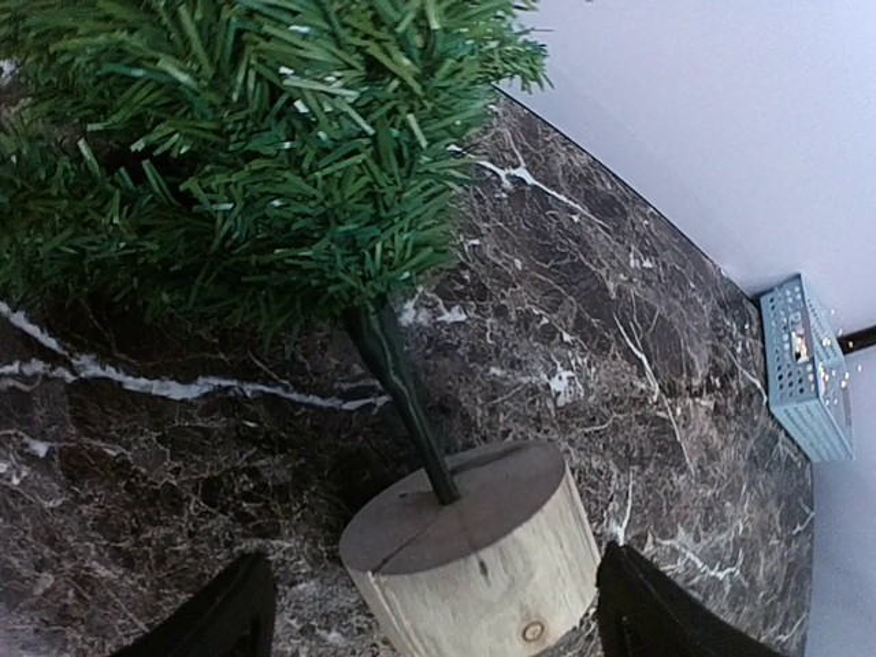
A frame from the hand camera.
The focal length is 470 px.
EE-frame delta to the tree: 5.3 cm left, 8.2 cm up, 5.7 cm forward
